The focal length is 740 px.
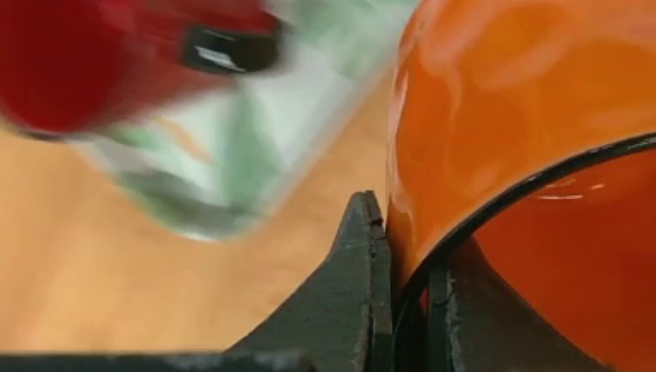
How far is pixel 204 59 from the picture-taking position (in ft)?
0.793

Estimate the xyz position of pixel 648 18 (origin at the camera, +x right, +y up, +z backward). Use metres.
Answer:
(0.047, 0.025, -0.103)

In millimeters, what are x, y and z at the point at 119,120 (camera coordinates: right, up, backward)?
(-69, 22, -257)

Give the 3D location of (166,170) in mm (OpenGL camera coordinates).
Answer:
(-74, 8, -359)

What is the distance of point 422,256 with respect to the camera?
0.334ft

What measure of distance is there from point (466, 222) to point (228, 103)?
248mm

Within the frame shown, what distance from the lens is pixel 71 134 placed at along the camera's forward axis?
0.269 metres

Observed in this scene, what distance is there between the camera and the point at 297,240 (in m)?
0.341

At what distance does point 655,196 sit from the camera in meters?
0.162

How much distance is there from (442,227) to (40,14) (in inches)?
9.58

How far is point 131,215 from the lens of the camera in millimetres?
382

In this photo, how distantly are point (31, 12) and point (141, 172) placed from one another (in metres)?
0.091

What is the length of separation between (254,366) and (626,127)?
2.75 inches

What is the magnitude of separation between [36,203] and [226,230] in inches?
5.01

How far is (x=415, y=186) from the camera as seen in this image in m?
0.112

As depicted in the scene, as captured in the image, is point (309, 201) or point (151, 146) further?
point (151, 146)

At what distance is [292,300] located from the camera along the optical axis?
9.4 centimetres

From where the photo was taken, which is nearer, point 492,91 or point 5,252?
point 492,91

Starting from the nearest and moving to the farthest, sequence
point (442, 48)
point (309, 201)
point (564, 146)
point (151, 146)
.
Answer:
point (564, 146) < point (442, 48) < point (309, 201) < point (151, 146)

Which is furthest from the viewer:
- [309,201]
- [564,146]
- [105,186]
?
[105,186]

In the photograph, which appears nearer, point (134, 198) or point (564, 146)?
point (564, 146)

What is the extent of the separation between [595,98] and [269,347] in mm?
53

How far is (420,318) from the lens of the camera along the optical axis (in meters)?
0.088
